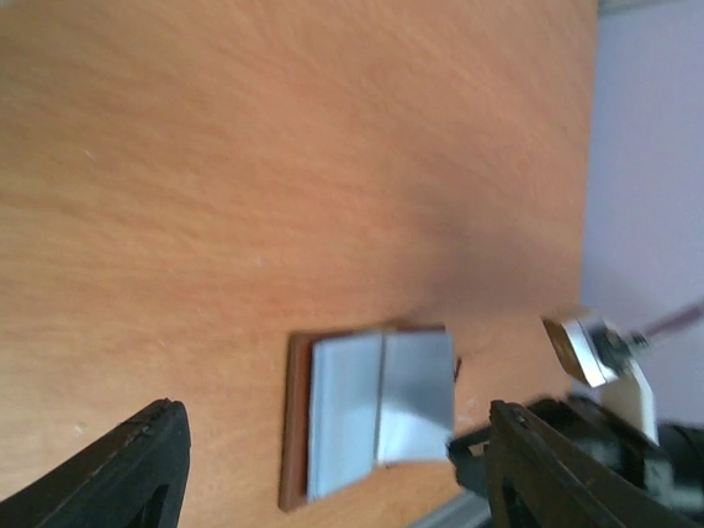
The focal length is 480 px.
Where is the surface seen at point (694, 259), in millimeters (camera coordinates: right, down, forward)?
(487, -7, 699)

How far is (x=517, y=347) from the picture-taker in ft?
1.846

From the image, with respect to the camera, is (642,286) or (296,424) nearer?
(296,424)

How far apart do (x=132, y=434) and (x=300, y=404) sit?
21.2 cm

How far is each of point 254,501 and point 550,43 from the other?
2.009 feet

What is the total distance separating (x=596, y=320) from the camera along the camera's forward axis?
0.286 meters

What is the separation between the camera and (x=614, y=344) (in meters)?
0.272

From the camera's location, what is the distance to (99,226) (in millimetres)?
193

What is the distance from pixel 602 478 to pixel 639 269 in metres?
0.781

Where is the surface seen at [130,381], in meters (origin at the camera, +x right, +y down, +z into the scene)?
(-0.097, 0.051, 0.207)

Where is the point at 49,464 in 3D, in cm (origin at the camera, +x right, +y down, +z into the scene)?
(-11.8, 7.8, 18.4)

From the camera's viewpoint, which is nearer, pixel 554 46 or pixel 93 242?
pixel 93 242

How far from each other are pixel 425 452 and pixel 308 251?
18.3 centimetres

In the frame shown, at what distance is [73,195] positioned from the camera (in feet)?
0.606

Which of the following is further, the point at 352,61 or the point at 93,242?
the point at 352,61

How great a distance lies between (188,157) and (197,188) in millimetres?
15

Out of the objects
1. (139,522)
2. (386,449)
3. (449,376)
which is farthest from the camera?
(449,376)

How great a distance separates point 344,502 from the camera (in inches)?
13.00

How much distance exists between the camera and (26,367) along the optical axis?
0.575 feet

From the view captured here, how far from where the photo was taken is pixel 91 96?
18.8 cm

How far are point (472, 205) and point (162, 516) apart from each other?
0.411m

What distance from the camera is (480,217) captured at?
18.51 inches

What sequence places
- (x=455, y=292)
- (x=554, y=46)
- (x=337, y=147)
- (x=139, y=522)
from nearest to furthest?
(x=139, y=522) < (x=337, y=147) < (x=455, y=292) < (x=554, y=46)
